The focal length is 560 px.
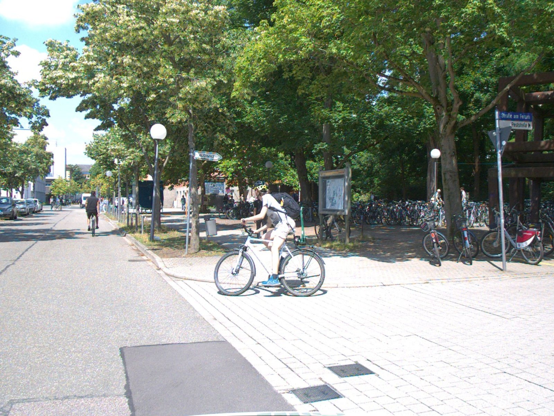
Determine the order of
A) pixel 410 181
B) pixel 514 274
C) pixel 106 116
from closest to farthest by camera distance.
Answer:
pixel 514 274 → pixel 106 116 → pixel 410 181

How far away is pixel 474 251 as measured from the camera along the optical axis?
12.2 metres

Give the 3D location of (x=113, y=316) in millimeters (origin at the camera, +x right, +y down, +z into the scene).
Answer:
(-2163, 1359, 7354)

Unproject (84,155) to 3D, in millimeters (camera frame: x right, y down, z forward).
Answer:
(-16754, -4360, 48514)

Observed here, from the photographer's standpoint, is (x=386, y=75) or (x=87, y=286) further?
(x=386, y=75)

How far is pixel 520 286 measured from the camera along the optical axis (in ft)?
29.1

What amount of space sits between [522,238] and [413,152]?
3258 cm

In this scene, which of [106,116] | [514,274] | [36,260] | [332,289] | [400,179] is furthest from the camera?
[400,179]

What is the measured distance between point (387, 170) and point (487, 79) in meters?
15.2

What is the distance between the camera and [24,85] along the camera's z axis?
20990 millimetres

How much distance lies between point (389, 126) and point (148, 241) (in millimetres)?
9715

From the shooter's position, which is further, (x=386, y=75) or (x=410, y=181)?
(x=410, y=181)

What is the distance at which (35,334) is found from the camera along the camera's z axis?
6233mm

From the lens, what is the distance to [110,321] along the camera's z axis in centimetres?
702

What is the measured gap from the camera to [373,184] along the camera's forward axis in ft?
155

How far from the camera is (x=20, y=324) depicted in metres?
6.76

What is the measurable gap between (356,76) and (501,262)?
23.2 ft

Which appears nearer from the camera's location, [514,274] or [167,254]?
[514,274]

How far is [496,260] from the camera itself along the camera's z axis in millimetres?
11864

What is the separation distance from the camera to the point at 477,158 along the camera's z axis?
1712 inches

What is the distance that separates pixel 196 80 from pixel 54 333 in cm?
805

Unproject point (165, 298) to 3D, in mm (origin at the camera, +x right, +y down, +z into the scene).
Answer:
(-1746, 1344, 8745)

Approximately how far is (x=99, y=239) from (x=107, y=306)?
14.5m
